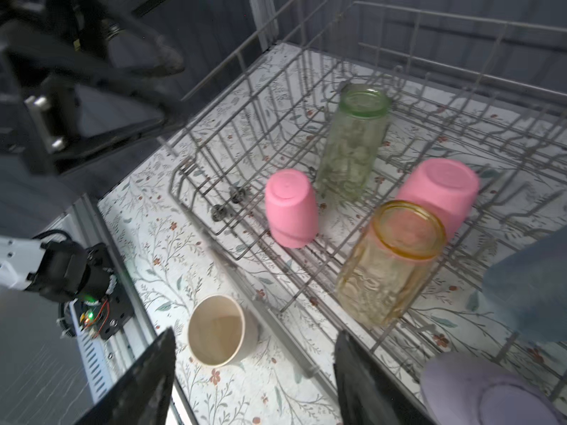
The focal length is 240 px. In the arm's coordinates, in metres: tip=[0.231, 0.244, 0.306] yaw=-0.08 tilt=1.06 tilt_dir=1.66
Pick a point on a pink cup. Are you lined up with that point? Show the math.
Pink cup: at (289, 192)
Spot straight below the gripper: (311, 362)
Gap right in the image ≈ 0.006 m (measured parallel to the ground, though from here the point appears left of the landing spot)
Gap up in the image ≈ 0.171 m
Image right, in the arm's axes = (cos(yaw), sin(yaw)) = (cos(-0.08), sin(-0.08)) = (0.997, -0.080)
Image up, in the arm's axes = (-sin(yaw), cos(yaw)) = (0.080, 0.997)
Move = gap right × image right + gap up × image up = 0.006 × (0.997, -0.080) + 0.171 × (0.080, 0.997) = (0.020, 0.170) m
Goal = tip + move = (0.231, 0.244) + (0.020, 0.170) = (0.251, 0.414) m
Length of the move = √(0.020² + 0.170²) = 0.171 m
Lined up (within 0.02 m)? 0.171 ≥ 0.02, so no
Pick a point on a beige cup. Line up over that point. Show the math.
Beige cup: at (223, 326)
Spot straight below the gripper: (311, 362)
Gap right in the image ≈ -0.126 m
Gap up in the image ≈ 0.045 m
Image right, in the arm's axes = (cos(yaw), sin(yaw)) = (cos(-0.08), sin(-0.08)) = (0.997, -0.080)
Image up, in the arm's axes = (-sin(yaw), cos(yaw)) = (0.080, 0.997)
Move = gap right × image right + gap up × image up = -0.126 × (0.997, -0.080) + 0.045 × (0.080, 0.997) = (-0.122, 0.055) m
Goal = tip + move = (0.231, 0.244) + (-0.122, 0.055) = (0.109, 0.299) m
Length of the move = √((-0.122)² + 0.055²) = 0.134 m
Lined up already (within 0.02 m)? 0.134 ≥ 0.02, so no
